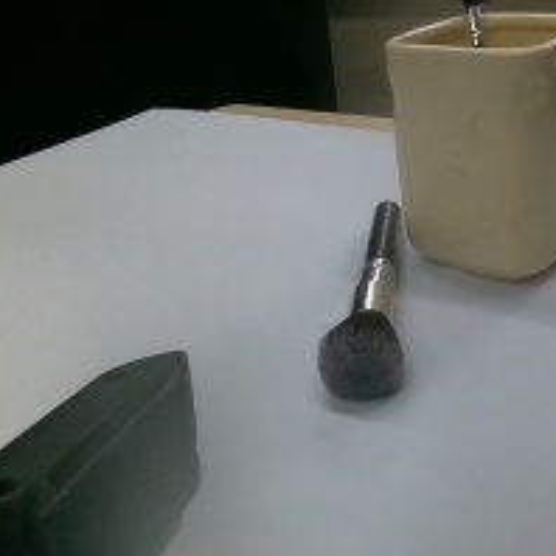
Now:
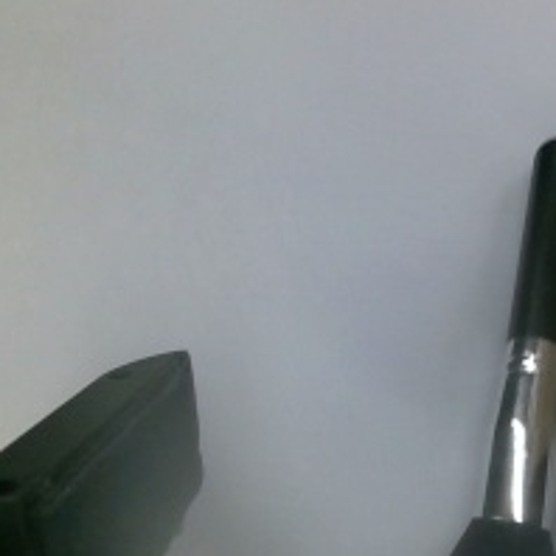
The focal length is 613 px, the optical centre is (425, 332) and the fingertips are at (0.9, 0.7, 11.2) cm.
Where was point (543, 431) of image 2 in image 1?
[384, 286]
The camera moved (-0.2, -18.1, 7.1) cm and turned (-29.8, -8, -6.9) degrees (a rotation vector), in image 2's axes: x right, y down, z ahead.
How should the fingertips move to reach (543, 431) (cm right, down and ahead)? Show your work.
Same point in image 1: (384, 286)
Lens distortion: small
Corrected for the turn = (384, 286) rotated by (29.8, 8, 6.9) degrees = (502, -83)
Disparity in y = -83 − 431 = -514 px
Pixels from centre = -83 − 332 = -415 px
Depth = (focal length × move down − pixels from centre × move ahead) / disparity = (613 × (-18.1) − (-415) × 7.1) / (-514) = (-11095.3 − (-2946.5)) / (-514) = -8148.8 / (-514) = 15.9 cm
Right of the camera = (x − centre x) × depth / focal length = (543 − 425) × 15.9 / 613 = 3.1 cm
Down from the camera = (y − centre y) × depth / focal length = (431 − 332) × 15.9 / 613 = 2.6 cm
Offset = (right, down, depth) − fingertips = (3.1, 2.6, 15.9) − (0.9, 0.7, 11.2) = (2.2, 1.9, 4.7) cm
Between the fingers? no
